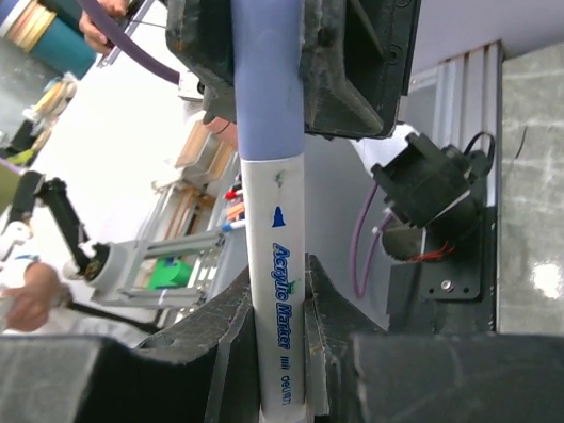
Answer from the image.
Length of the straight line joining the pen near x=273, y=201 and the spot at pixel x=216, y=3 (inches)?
1.5 inches.
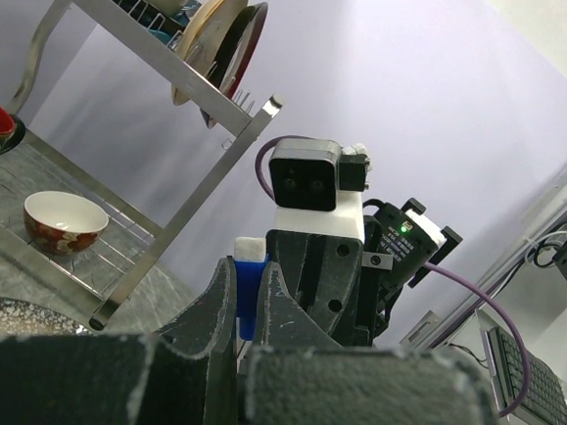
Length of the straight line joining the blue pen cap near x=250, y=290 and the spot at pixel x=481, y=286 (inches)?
32.2 inches.
